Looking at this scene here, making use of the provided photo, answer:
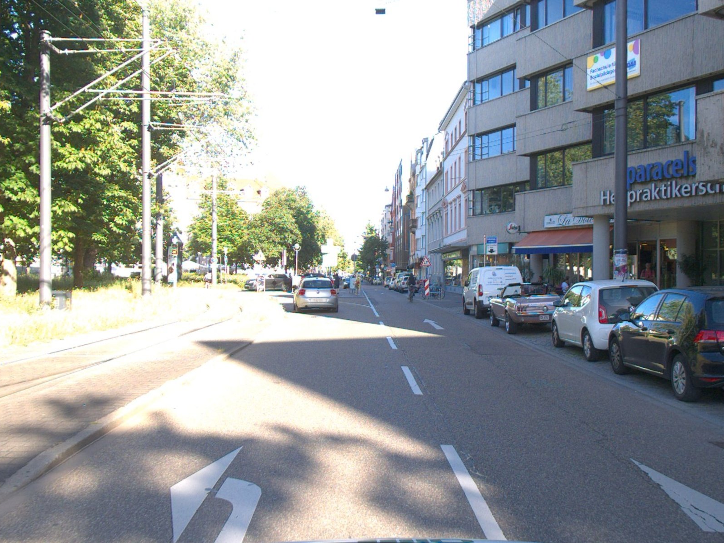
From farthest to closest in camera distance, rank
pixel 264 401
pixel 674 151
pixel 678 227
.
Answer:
pixel 678 227, pixel 674 151, pixel 264 401

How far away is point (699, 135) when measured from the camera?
1755 cm

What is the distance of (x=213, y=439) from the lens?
22.2ft

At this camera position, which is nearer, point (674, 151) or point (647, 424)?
point (647, 424)

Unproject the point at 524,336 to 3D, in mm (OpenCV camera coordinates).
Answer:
(4226, 1614, 18955)

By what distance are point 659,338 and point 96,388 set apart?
7697mm

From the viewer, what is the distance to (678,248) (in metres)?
30.0

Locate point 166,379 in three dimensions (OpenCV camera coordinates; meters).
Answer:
(-2.65, 1.40, 9.99)

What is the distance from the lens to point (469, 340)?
58.2 feet

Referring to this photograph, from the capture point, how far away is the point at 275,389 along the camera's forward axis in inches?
388

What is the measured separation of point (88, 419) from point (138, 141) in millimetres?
24833

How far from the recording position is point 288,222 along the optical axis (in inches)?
2832

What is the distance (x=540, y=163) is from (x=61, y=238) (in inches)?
969

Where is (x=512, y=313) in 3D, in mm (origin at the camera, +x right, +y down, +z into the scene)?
(4171, 1112, 20246)

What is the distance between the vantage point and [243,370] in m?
11.6

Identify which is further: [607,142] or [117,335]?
[607,142]

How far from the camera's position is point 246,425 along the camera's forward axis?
7.41 meters

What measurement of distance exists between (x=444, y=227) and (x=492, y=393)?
6398 cm

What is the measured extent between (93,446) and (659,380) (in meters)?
8.44

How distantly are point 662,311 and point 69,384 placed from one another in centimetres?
836

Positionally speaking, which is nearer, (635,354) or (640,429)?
(640,429)

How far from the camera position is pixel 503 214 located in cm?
5111

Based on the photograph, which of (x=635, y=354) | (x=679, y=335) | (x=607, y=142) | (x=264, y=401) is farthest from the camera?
(x=607, y=142)
